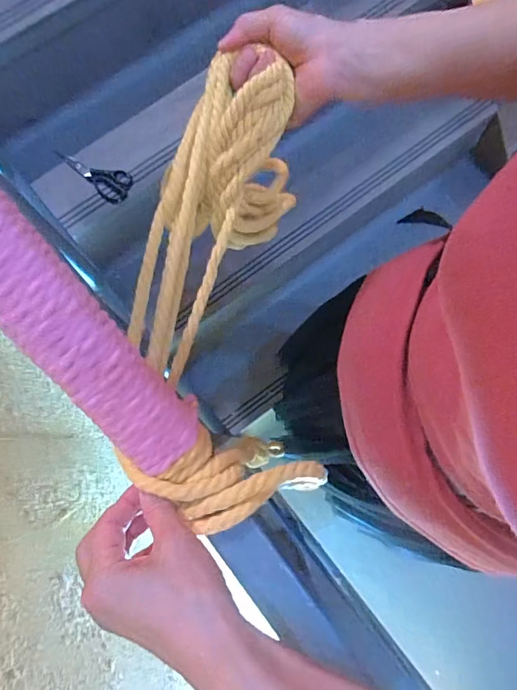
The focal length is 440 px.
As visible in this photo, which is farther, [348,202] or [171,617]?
[348,202]

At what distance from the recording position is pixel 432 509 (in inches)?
15.16

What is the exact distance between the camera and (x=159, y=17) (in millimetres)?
859

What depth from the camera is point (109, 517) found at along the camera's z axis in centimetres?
30.0

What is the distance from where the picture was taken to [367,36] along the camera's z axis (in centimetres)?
36.0

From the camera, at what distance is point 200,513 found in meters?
0.317

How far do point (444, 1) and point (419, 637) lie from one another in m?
1.570

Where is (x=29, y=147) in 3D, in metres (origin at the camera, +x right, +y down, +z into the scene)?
(-0.449, -0.387, 0.851)

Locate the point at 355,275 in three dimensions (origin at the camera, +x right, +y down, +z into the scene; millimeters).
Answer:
(289, -205, 1291)

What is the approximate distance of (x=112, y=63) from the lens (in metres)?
0.880

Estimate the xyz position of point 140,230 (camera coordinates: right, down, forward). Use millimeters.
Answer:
(-263, -254, 967)

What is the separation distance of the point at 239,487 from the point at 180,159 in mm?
300

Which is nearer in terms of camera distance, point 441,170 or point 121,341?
point 121,341

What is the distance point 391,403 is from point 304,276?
83.7 cm

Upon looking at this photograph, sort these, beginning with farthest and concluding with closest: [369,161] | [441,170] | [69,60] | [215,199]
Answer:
[441,170], [369,161], [69,60], [215,199]

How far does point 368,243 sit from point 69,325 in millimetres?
1122

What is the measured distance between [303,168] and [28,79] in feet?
1.969

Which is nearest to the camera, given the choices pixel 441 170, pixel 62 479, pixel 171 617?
pixel 171 617

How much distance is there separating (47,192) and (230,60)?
0.580 m

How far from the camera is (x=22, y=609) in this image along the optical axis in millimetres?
447

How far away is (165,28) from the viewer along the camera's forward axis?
2.896ft

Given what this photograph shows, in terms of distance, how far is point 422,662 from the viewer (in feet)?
3.762

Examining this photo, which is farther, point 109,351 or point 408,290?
point 408,290
